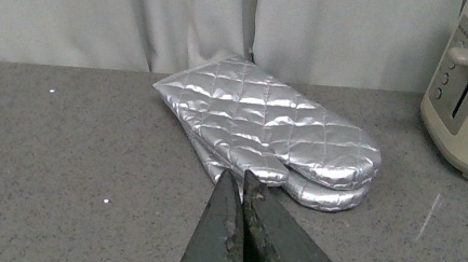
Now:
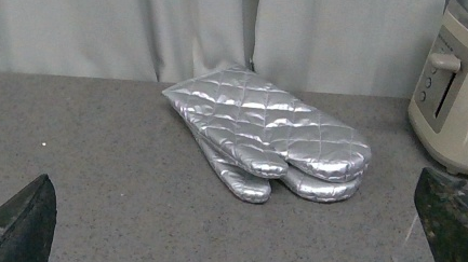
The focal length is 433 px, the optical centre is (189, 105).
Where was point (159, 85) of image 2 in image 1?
[151, 76]
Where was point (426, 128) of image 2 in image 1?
[441, 129]
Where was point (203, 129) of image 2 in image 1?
[197, 128]
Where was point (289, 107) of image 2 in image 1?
[291, 103]
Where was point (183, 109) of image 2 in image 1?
[175, 105]
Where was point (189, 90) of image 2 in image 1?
[183, 83]
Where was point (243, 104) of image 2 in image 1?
[241, 99]
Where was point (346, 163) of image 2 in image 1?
[353, 169]
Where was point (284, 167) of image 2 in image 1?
[285, 174]
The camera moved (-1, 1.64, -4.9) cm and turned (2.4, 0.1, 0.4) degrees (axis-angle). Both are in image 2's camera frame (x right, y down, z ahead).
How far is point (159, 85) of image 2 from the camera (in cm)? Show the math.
Match in image 1: (151, 76)
Lens distortion: small
Corrected for the turn = (151, 76) rotated by (-2.4, -0.1, -0.4) degrees = (150, 94)
Disparity in x = 150 - 159 = -9 px, too small to triangulate
Estimated depth ≈ 70.2 cm
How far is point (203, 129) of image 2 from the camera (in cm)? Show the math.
Match in image 1: (197, 128)
Lens distortion: small
Corrected for the turn = (197, 128) rotated by (-2.4, -0.1, -0.4) degrees = (196, 146)
Disparity in y = 146 - 129 = 17 px
Pixels from centre = 146 - 105 = 41 px
Depth = (focal length × move down - pixels from centre × move ahead) / disparity = (433 × 1.64 - 41 × (-4.9)) / 17 = (710.12 - (-200.9)) / 17 = 911.02 / 17 = 53.6 cm
